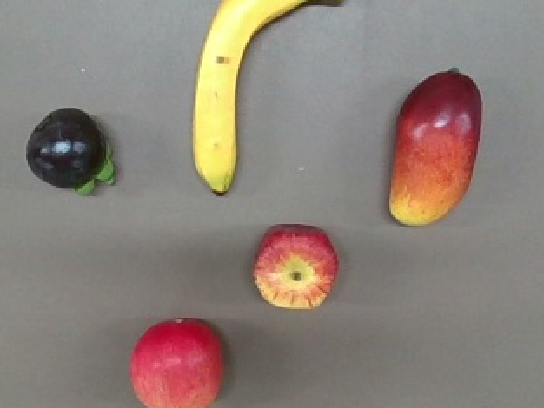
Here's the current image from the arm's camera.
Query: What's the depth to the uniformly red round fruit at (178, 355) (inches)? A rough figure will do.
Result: 21 inches
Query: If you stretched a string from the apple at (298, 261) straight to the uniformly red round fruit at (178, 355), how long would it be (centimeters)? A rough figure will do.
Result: 12 centimeters
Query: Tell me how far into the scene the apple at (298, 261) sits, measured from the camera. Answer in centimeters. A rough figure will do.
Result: 51 centimeters
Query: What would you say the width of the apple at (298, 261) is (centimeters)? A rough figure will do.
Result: 6 centimeters
